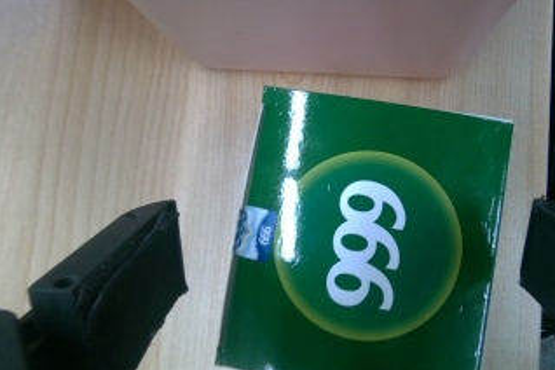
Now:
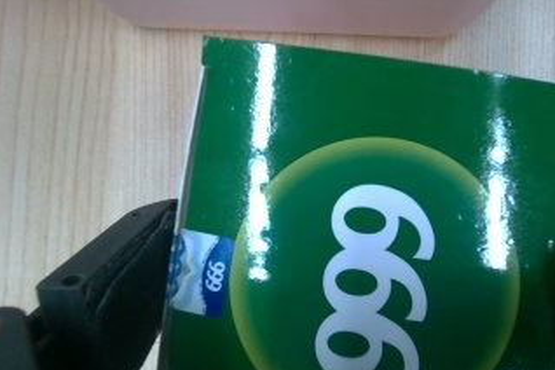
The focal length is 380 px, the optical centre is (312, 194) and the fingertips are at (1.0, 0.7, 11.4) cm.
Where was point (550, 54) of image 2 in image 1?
[527, 92]
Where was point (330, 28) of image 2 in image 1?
[351, 71]
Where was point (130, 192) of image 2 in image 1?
[192, 191]
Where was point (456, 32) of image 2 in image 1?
[450, 74]
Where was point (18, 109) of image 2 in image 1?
[114, 127]
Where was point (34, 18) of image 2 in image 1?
[130, 60]
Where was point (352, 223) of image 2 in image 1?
[352, 204]
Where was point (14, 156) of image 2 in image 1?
[110, 162]
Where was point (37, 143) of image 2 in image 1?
[126, 153]
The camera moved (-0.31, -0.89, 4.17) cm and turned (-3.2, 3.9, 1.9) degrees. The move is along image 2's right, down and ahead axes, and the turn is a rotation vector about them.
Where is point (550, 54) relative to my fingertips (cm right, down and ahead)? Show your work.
Match in image 1: (527, 92)
Lens distortion: small
Corrected for the turn = (527, 92) rotated by (3.2, -3.9, -1.9) degrees = (494, 66)
Shift in x = 494 - 550 = -56 px
Pixels from centre = 494 - 312 = 182 px
Depth = (focal length · move right - pixels from centre · move ahead) / shift = (380 · (-0.31) - 182 · 4.17) / (-56) = (-117.8 - 758.94) / (-56) = -876.74 / (-56) = 15.7 cm
Right of the camera = (x - centre x) · depth / focal length = (550 - 312) · 15.7 / 380 = 9.8 cm
Down from the camera = (y - centre y) · depth / focal length = (54 - 194) · 15.7 / 380 = -5.8 cm
From the fingertips = (right, down, depth) - fingertips = (9.8, -5.8, 15.7) - (1.0, 0.7, 11.4) = (8.8, -6.5, 4.3) cm
Between the fingers? no
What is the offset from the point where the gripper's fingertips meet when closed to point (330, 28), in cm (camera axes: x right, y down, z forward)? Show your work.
Match in image 1: (351, 71)
Lens distortion: small
Corrected for the turn = (351, 71) rotated by (3.2, -3.9, -1.9) degrees = (321, 47)
Shift in y = 47 - 28 = 19 px
Pixels from centre = 47 - 194 = -147 px
Depth = (focal length · move down - pixels from centre · move ahead) / shift = (380 · (-0.89) - (-147) · 4.17) / 19 = (-338.2 - (-612.99)) / 19 = 274.79 / 19 = 14.5 cm
Right of the camera = (x - centre x) · depth / focal length = (330 - 312) · 14.5 / 380 = 0.7 cm
Down from the camera = (y - centre y) · depth / focal length = (28 - 194) · 14.5 / 380 = -6.3 cm
From the fingertips = (right, down, depth) - fingertips = (0.7, -6.3, 14.5) - (1.0, 0.7, 11.4) = (-0.3, -7.0, 3.1) cm
Between the fingers? no
